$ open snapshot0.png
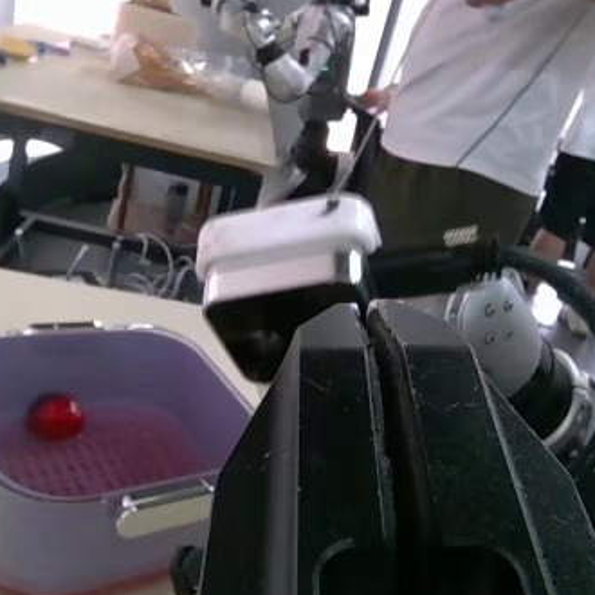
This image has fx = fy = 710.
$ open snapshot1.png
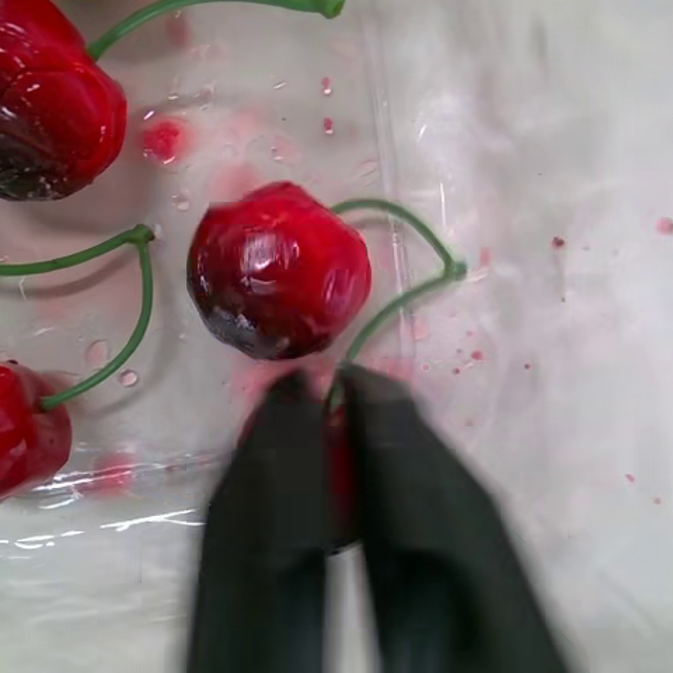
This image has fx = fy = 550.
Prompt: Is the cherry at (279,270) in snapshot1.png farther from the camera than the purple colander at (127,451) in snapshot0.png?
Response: no

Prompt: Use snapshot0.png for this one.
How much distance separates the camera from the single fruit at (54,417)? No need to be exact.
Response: approximately 16 inches

